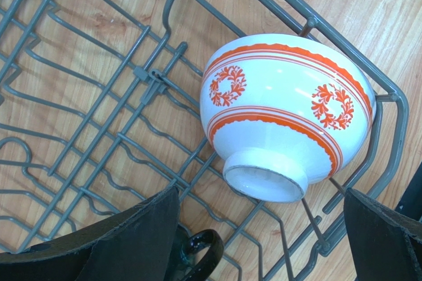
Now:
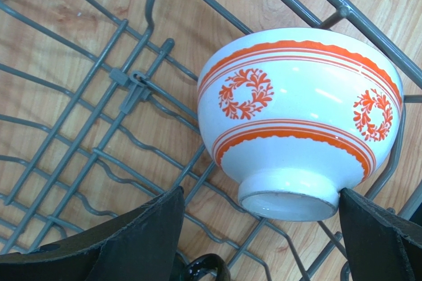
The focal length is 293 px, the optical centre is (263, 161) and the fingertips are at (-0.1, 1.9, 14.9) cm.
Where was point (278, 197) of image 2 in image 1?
[254, 175]
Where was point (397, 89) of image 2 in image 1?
[361, 86]
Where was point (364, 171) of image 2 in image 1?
[330, 157]
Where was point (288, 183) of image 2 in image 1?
[258, 160]
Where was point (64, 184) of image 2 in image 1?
[94, 162]
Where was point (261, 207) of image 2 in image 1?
[242, 183]
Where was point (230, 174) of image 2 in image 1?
[220, 153]
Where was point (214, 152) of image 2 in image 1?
[208, 135]
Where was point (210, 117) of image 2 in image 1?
[203, 107]
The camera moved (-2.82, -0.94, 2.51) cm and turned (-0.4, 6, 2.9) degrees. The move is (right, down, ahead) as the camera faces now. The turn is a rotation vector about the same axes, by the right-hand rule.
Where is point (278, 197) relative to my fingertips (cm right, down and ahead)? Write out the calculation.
In image 1: (254, 175)
Lens distortion: small
Without the rotation = (254, 175) rotated by (0.4, -6, -2.9) degrees = (224, 174)
Disparity in x = 224 - 278 = -54 px
Pixels from centre = 224 - 263 = -39 px
Depth = (focal length * move right - pixels from centre * move ahead) / disparity = (293 * (-2.82) - (-39) * 2.51) / (-54) = (-826.26 - (-97.89)) / (-54) = -728.37 / (-54) = 13.5 cm
Right of the camera = (x - centre x) * depth / focal length = (278 - 263) * 13.5 / 293 = 0.7 cm
Down from the camera = (y - centre y) * depth / focal length = (197 - 161) * 13.5 / 293 = 1.7 cm
From the fingertips = (right, down, depth) - fingertips = (0.7, 1.7, 13.5) - (-0.1, 1.9, 14.9) = (0.8, -0.2, -1.4) cm
Is that point where the fingertips would close? maybe
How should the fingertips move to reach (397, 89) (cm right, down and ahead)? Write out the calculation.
In image 1: (361, 86)
Lens distortion: small
Without the rotation = (361, 86) rotated by (0.4, -6, -2.9) degrees = (324, 82)
Disparity in x = 324 - 397 = -73 px
Pixels from centre = 324 - 263 = 61 px
Depth = (focal length * move right - pixels from centre * move ahead) / disparity = (293 * (-2.82) - 61 * 2.51) / (-73) = (-826.26 - 153.11) / (-73) = -979.37 / (-73) = 13.4 cm
Right of the camera = (x - centre x) * depth / focal length = (397 - 263) * 13.4 / 293 = 6.1 cm
Down from the camera = (y - centre y) * depth / focal length = (89 - 161) * 13.4 / 293 = -3.3 cm
From the fingertips = (right, down, depth) - fingertips = (6.1, -3.3, 13.4) - (-0.1, 1.9, 14.9) = (6.2, -5.2, -1.5) cm
Is that point where the fingertips would close? no
